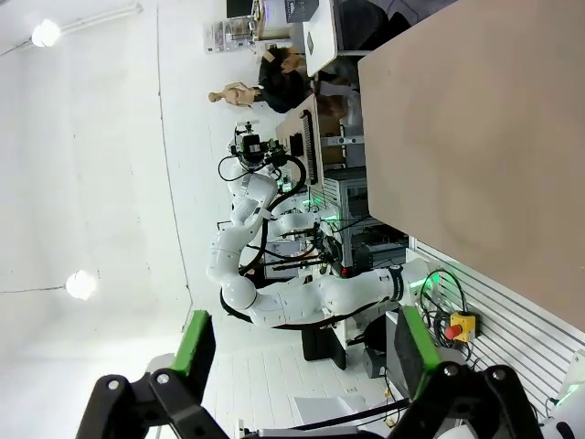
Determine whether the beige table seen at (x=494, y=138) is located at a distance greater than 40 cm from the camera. yes
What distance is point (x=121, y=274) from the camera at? 449 cm
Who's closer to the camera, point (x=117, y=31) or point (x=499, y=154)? point (x=499, y=154)
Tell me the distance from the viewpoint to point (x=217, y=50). 421 cm
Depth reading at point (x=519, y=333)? 67 cm
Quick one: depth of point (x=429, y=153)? 80 cm
